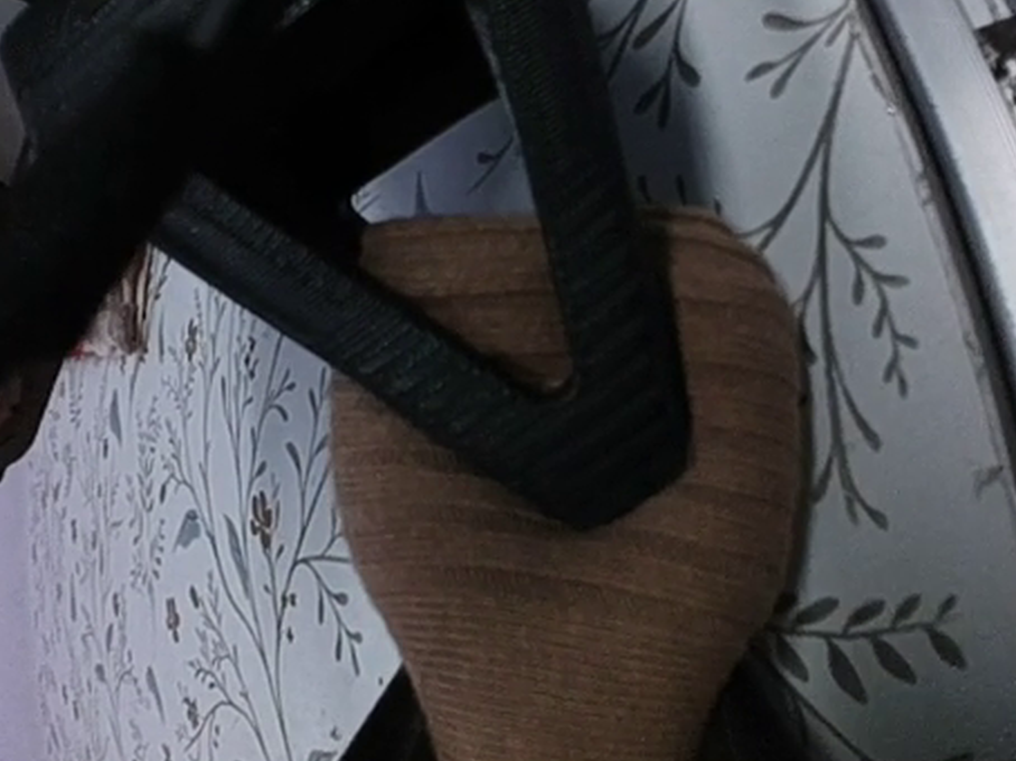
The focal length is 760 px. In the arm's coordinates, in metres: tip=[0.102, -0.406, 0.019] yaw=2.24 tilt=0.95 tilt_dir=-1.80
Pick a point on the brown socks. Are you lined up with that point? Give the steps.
Brown socks: at (540, 699)
Where the gripper would land if lowered vertically: (645, 649)
Offset right in the image ~ 0.012 m (as if seen from straight overhead; perspective puts the point's pixel left of the landing spot)
Offset up in the image ~ 0.003 m
Image right, in the arm's axes = (cos(yaw), sin(yaw)) = (cos(2.24), sin(2.24)) = (-0.620, 0.784)
Image up, in the arm's axes = (-sin(yaw), cos(yaw)) = (-0.784, -0.620)
Move = offset right * image right + offset up * image up = 0.012 * (-0.620, 0.784) + 0.003 * (-0.784, -0.620) = (-0.010, 0.008) m
Target = tip + move = (0.102, -0.406) + (-0.010, 0.008) = (0.092, -0.398) m
Distance to move = sqrt((-0.010)**2 + 0.008**2) = 0.013 m
Lined up (within 0.02 m)? 0.013 < 0.02, so yes
